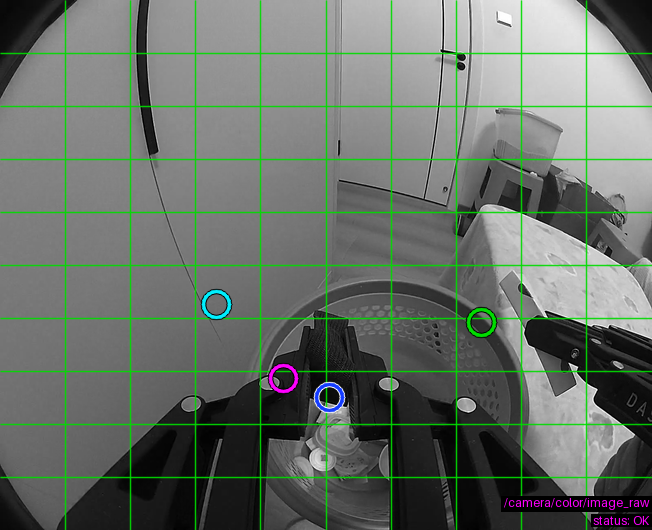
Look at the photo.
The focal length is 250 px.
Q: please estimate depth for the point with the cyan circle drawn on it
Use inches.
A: 16 inches.
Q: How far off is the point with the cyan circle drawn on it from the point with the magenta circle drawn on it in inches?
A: 15 inches.
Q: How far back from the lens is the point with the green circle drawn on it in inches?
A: 9 inches.
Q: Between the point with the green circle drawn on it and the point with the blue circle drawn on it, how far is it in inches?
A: 8 inches.
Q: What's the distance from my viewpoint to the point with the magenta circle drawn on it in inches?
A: 3 inches.
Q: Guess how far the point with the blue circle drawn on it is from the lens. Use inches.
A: 4 inches.
